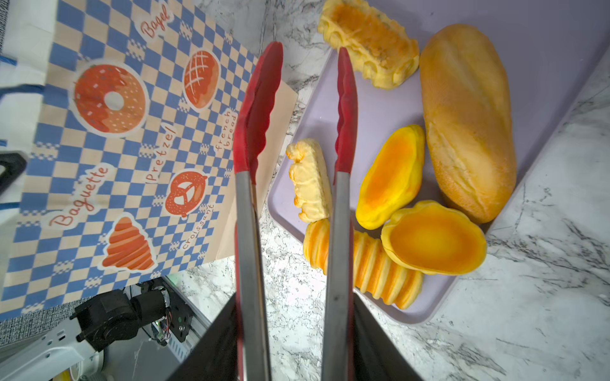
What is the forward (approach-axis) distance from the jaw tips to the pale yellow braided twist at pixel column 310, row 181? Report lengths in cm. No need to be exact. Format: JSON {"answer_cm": 19}
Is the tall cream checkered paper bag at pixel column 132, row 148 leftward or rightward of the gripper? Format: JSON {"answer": "left"}
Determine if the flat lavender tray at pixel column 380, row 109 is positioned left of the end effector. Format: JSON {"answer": false}
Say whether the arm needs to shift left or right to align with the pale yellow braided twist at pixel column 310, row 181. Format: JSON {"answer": "right"}
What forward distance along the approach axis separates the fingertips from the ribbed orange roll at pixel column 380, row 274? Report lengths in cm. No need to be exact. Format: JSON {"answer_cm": 11}
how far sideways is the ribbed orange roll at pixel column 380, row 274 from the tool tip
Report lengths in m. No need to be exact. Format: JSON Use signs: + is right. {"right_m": 0.10}
